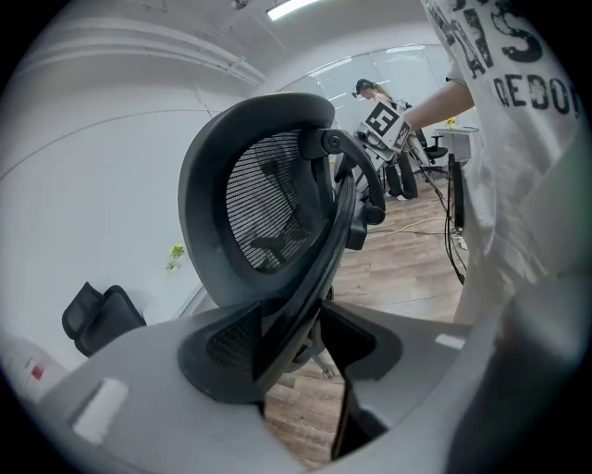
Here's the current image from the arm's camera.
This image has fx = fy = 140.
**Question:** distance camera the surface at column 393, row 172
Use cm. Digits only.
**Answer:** 158.9

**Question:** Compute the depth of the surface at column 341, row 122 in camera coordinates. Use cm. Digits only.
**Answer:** 220.4

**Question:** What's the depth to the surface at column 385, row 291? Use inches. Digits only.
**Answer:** 34.9

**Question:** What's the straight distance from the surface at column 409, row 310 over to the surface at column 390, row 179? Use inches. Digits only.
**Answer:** 68.2

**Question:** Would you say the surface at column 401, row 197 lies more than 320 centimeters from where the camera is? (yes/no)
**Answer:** No

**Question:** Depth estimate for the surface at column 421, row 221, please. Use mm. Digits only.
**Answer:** 1195

